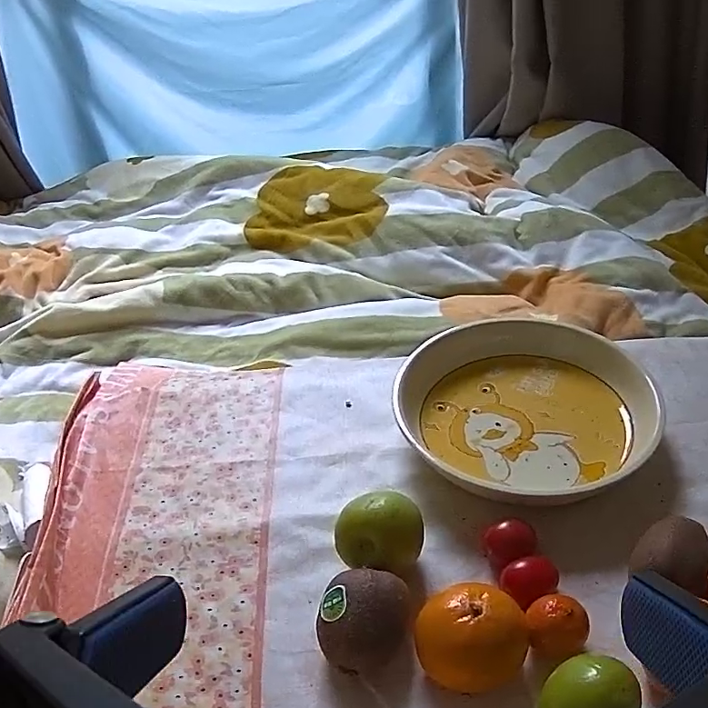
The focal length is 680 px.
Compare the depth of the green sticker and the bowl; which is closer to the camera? green sticker
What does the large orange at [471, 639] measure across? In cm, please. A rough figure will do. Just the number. 6
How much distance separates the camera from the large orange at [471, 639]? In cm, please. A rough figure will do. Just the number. 33
